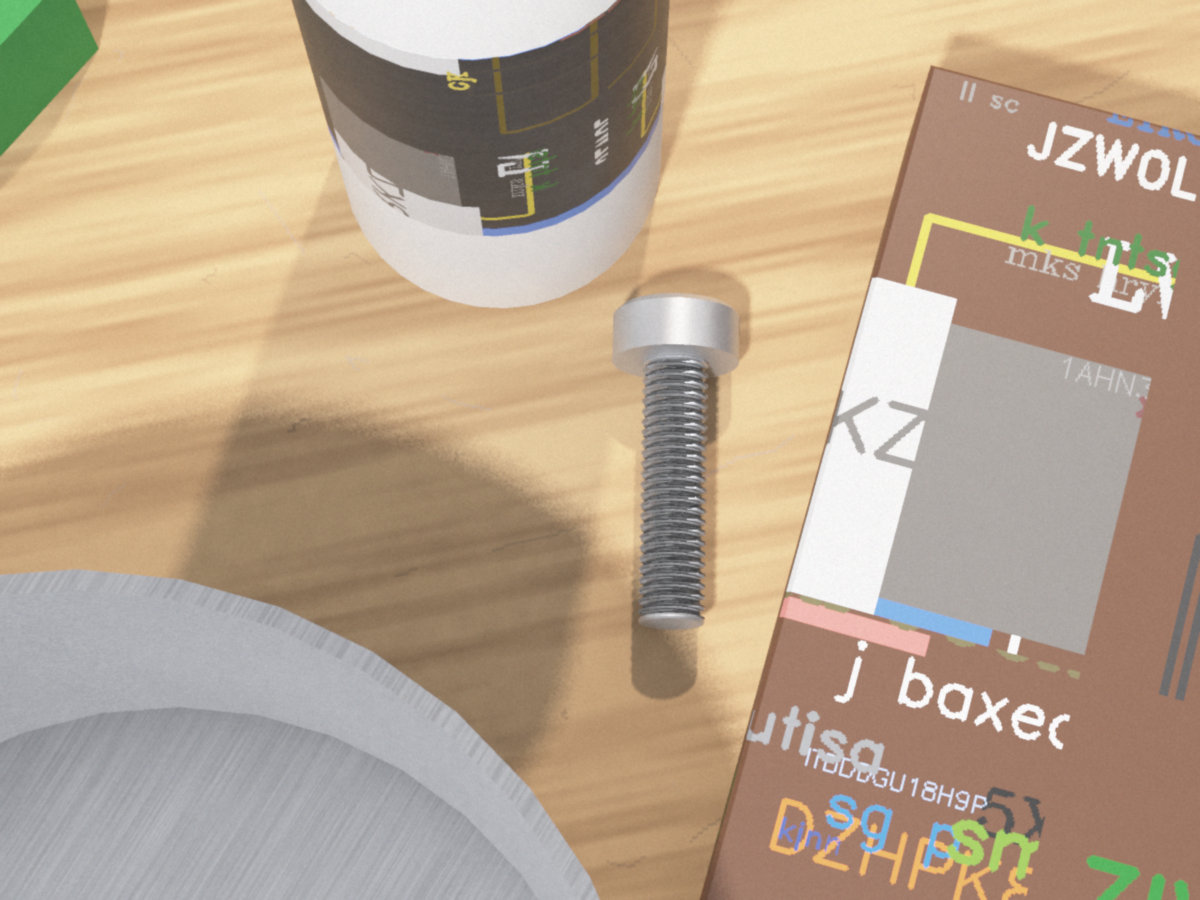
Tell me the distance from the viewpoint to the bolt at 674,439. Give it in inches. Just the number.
17.7
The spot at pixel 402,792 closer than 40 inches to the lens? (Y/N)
Y
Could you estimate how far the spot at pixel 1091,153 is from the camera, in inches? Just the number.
17.3
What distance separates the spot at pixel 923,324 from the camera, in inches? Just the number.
17.0
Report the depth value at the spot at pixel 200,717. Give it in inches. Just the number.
17.7
